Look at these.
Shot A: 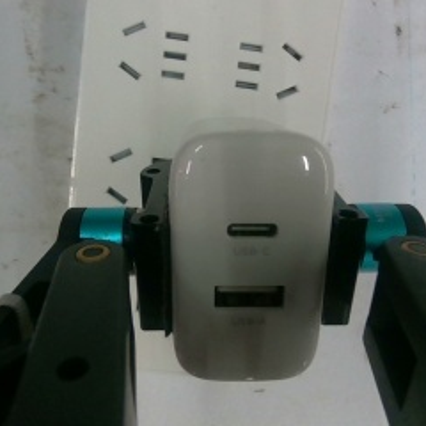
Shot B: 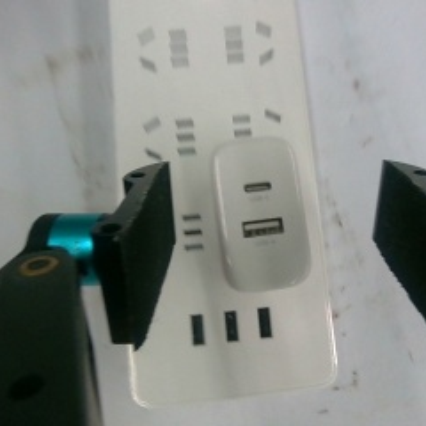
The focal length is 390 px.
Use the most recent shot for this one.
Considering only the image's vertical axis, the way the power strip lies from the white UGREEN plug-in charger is up.
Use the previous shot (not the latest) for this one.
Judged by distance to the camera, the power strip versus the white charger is farther.
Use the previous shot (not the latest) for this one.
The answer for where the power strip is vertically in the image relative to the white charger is up.
